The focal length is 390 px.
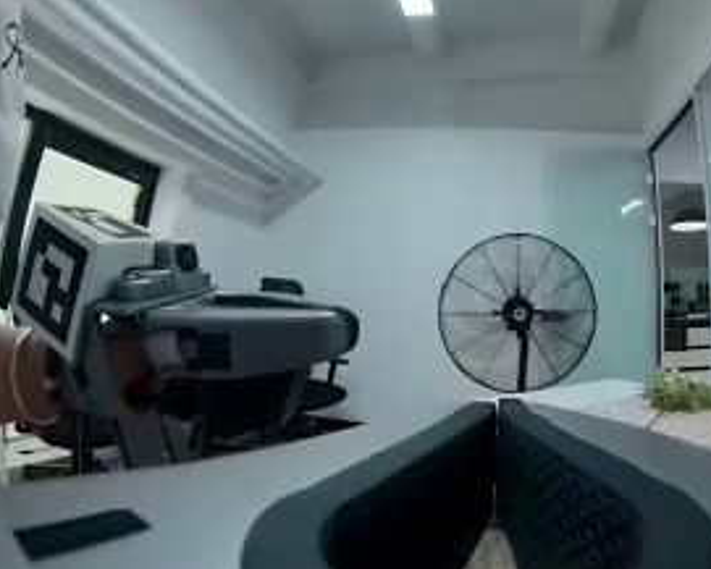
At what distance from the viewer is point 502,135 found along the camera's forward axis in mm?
2871

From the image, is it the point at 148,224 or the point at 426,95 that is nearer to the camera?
the point at 148,224

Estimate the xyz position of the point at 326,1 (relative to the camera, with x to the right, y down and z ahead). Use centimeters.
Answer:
(-37.9, -224.9, 282.8)

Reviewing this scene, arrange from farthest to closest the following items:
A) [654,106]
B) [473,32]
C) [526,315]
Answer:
[473,32]
[654,106]
[526,315]

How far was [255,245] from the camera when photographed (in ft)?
11.747

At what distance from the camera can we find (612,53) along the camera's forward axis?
8.459ft

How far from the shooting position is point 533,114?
9.236 ft

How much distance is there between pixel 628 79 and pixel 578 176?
1.100 metres

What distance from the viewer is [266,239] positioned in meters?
3.599

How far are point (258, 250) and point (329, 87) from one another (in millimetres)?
1623

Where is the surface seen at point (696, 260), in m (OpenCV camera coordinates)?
(2.494, -0.074, 2.239)

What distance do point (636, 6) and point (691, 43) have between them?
1075mm

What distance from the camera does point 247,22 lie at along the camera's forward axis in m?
2.814

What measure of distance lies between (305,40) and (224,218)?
5.822 ft

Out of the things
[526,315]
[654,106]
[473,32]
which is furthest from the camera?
[473,32]

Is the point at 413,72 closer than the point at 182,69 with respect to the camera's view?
No

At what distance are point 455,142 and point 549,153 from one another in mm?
785

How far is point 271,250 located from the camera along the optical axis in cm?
357.0

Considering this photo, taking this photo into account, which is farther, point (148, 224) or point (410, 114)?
point (410, 114)

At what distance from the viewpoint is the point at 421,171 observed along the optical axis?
3107mm

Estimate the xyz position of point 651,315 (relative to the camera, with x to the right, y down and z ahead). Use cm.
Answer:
(209.1, 32.1, 236.2)

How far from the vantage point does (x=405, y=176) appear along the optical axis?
315.5 cm

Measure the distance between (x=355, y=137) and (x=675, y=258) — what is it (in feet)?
9.320
